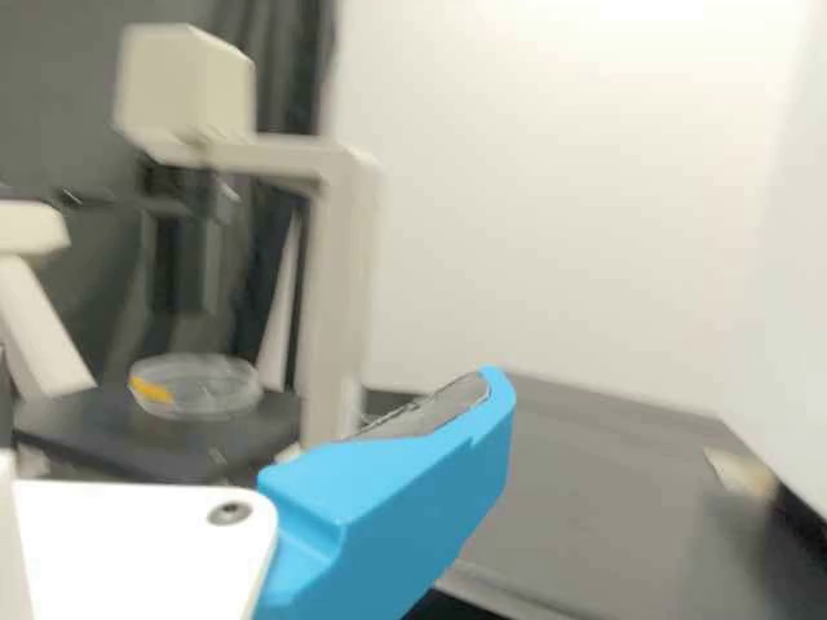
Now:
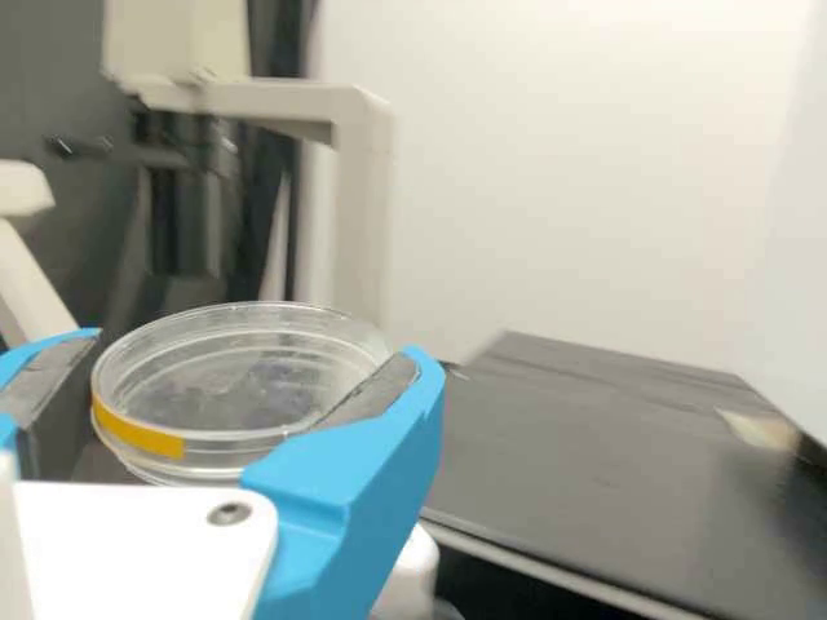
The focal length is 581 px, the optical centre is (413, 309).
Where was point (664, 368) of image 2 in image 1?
[655, 413]
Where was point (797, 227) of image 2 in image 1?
[773, 278]
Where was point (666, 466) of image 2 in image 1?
[646, 511]
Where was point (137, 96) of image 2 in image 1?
[146, 151]
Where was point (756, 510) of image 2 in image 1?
[732, 556]
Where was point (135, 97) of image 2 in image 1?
[143, 152]
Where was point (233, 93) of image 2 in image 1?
[234, 150]
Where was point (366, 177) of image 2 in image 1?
[352, 229]
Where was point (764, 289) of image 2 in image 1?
[744, 337]
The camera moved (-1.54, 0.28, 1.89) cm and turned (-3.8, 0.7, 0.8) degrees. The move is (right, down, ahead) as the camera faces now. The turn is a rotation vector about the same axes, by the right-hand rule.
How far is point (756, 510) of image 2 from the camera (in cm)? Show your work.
Match in image 1: (732, 556)
Lens distortion: small
Without the rotation = (732, 556) rotated by (3.8, -0.7, -0.8) degrees = (718, 506)
Shift in x = 718 − 756 = -38 px
Pixels from centre = 718 − 413 = 305 px
Depth = (focal length × move right − pixels from centre × move ahead) / shift = (581 × (-1.54) − 305 × 1.89) / (-38) = (-894.74 − 576.45) / (-38) = -1471.19 / (-38) = 38.7 cm
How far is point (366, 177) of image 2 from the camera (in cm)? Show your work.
Match in image 1: (352, 229)
Lens distortion: small
Without the rotation = (352, 229) rotated by (3.8, -0.7, -0.8) degrees = (343, 190)
Shift in x = 343 − 366 = -23 px
Pixels from centre = 343 − 413 = -70 px
Depth = (focal length × move right − pixels from centre × move ahead) / shift = (581 × (-1.54) − (-70) × 1.89) / (-23) = (-894.74 − (-132.3)) / (-23) = -762.44 / (-23) = 33.1 cm
